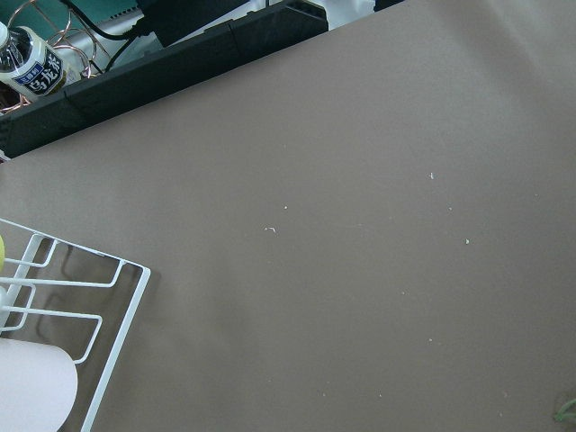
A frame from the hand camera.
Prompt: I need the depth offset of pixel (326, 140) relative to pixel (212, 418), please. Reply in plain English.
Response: Taking pixel (212, 418) as the reference, pixel (326, 140) is farther away by 6.4 cm.

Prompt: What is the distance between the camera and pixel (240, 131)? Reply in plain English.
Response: Seen from the camera, pixel (240, 131) lies at a depth of 44.6 cm.

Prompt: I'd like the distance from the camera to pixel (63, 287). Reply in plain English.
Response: Pixel (63, 287) lies at roughly 41.8 cm from the camera.

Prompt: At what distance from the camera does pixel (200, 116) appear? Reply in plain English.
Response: In camera coordinates, pixel (200, 116) has a depth of 45.7 cm.

